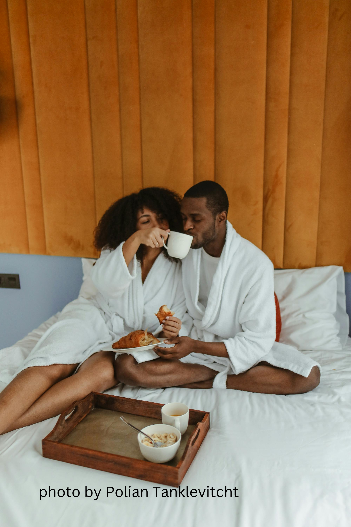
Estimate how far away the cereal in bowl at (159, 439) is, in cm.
103.6
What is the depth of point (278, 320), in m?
1.741
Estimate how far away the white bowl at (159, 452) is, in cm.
99.0
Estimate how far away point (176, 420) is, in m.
1.130
